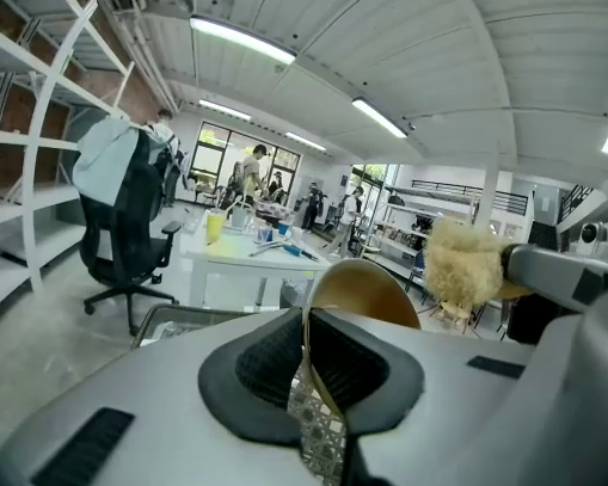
the spot at pixel (348, 137) camera range (meters) ... 4.00
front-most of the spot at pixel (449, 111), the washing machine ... no washing machine in view
depth at the spot at pixel (317, 59) (meters) ... 1.65
camera depth of the scrubber (meters) ... 0.09
